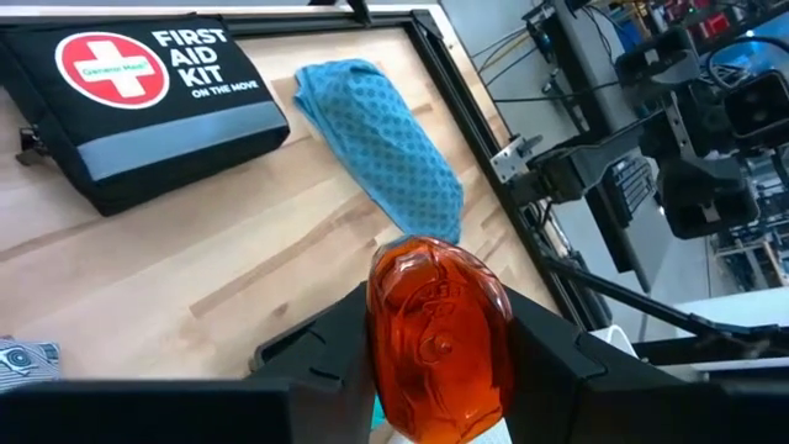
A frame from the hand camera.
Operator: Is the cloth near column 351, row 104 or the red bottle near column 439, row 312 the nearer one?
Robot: The red bottle.
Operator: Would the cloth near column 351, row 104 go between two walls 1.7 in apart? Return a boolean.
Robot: False
